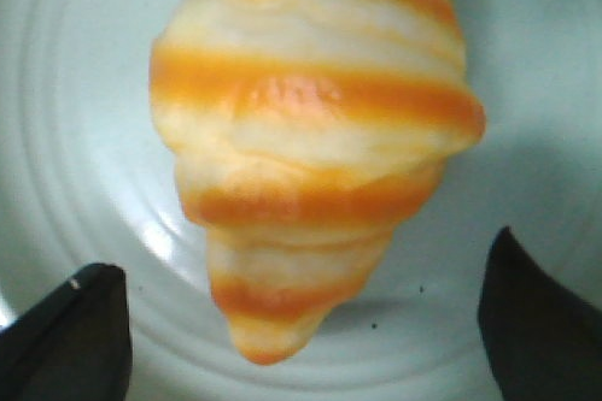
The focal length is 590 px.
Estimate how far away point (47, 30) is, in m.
0.17
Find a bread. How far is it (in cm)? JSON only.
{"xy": [313, 102], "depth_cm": 12.8}
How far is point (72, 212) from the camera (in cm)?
17.1
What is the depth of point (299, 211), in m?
0.13
